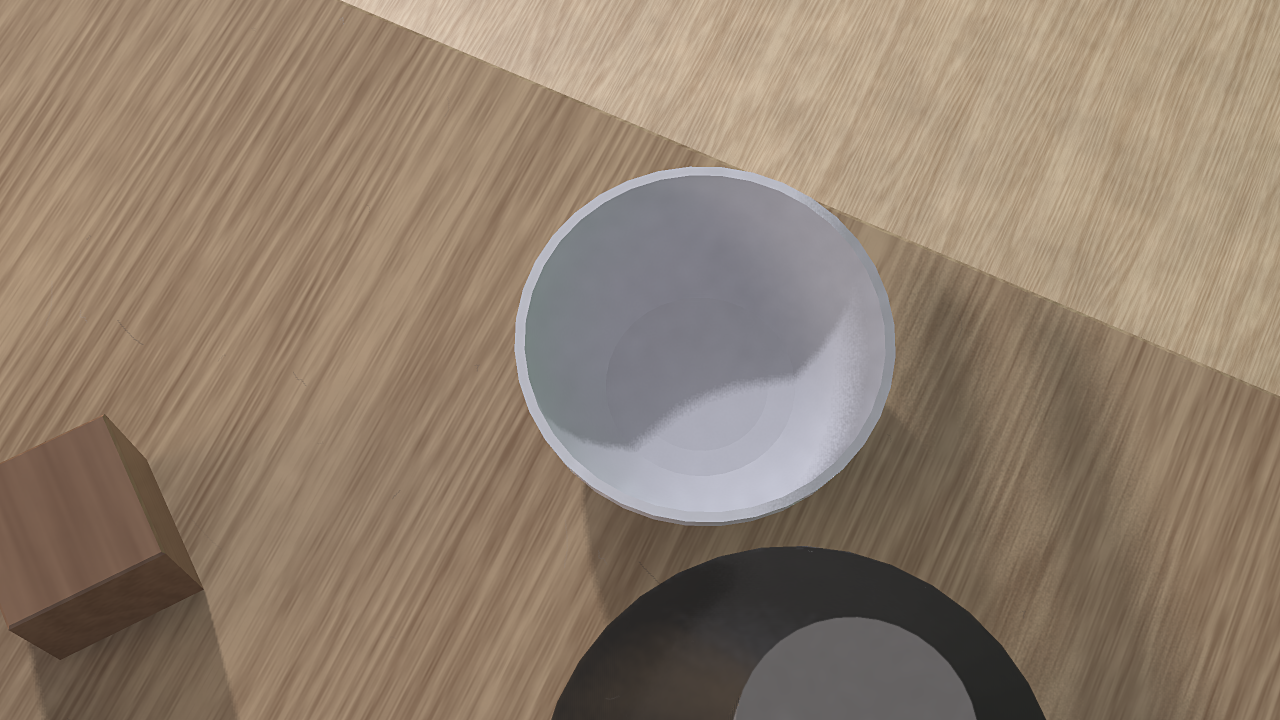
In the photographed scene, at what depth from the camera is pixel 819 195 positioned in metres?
1.50

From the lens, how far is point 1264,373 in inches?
56.84

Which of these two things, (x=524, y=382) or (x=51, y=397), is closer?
(x=524, y=382)

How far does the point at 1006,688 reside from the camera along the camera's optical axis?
0.909ft

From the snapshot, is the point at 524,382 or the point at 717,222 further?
the point at 717,222

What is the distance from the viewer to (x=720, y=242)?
21.77 inches

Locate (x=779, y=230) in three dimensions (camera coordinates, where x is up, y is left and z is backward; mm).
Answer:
(41, -44, -543)

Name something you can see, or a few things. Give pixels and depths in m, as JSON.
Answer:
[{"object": "bowl", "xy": [704, 345], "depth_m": 0.557}]

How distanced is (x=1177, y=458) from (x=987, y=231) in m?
0.96

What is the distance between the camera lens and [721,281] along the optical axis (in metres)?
0.56

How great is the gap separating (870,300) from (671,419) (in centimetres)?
7.5

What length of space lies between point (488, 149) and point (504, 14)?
3.316ft

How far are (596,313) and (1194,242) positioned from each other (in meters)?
1.06

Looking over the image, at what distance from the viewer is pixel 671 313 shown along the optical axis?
0.56 meters

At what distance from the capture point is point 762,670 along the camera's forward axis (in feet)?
0.70

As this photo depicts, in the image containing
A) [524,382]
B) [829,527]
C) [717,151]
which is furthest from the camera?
[717,151]

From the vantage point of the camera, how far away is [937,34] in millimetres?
1557

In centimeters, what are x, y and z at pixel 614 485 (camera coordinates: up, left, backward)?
(-3.8, 0.8, -51.8)
